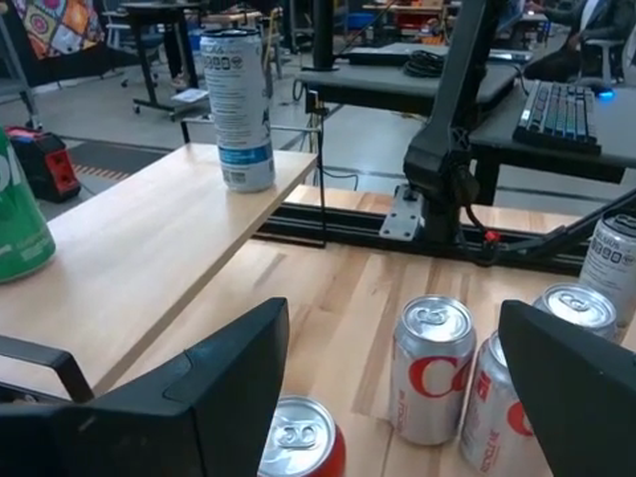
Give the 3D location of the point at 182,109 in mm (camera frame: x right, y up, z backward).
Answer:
(-1254, 1205, -4130)

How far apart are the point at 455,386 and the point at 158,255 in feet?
0.87

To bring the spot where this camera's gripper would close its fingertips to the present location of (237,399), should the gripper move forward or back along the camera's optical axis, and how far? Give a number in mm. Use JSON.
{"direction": "back", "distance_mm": 35}

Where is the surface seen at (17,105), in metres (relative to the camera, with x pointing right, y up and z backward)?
(-2.783, 1.242, -4.243)

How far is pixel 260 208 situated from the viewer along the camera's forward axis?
1.445 ft

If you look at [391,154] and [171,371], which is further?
[391,154]

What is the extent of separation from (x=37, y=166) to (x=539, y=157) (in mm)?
2774

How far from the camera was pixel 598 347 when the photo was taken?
7.2 cm

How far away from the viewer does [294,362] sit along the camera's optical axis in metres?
0.46

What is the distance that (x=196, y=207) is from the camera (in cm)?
45.2

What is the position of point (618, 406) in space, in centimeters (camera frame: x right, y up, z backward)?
(4.6, -2.6, -6.1)

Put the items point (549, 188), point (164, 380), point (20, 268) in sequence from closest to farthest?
1. point (164, 380)
2. point (20, 268)
3. point (549, 188)

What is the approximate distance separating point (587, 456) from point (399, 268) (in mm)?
525

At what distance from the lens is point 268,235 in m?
0.68

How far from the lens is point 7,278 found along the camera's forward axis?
0.34 meters

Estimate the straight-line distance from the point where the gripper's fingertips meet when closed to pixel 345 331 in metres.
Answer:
0.39

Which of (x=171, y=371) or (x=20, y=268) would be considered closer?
(x=171, y=371)

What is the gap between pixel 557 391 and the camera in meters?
0.08

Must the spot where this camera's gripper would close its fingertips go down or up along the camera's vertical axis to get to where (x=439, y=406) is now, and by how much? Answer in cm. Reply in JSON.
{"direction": "down", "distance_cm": 11.2}

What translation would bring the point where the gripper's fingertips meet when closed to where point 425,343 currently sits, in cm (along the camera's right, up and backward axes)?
(5.9, -5.7, -19.9)

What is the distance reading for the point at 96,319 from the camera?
31.0cm

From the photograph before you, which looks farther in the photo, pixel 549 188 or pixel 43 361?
pixel 549 188

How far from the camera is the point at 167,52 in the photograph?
430.0cm

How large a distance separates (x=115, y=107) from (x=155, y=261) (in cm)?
470.7

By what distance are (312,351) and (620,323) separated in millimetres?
312

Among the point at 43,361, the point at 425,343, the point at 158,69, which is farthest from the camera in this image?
the point at 158,69

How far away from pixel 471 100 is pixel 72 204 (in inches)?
108.23
